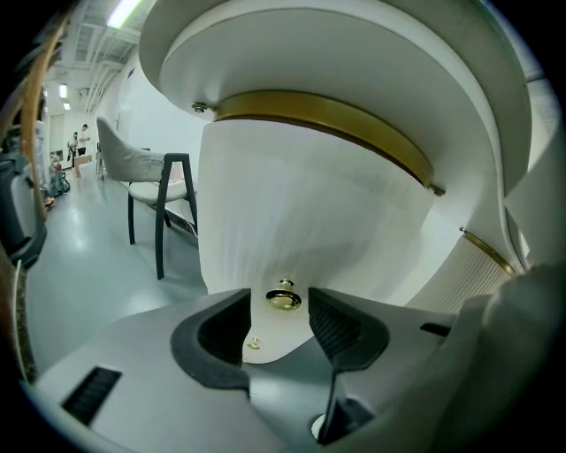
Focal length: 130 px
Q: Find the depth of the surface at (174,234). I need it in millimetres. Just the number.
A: 946
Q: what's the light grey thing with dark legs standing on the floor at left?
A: It's a chair with a curved back.
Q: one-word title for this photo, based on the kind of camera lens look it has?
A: Fisheye
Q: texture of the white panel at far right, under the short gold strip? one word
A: Ribbed
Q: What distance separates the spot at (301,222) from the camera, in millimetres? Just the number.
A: 83
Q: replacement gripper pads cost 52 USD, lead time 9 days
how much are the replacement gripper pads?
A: The replacement gripper pads cost 52 USD.
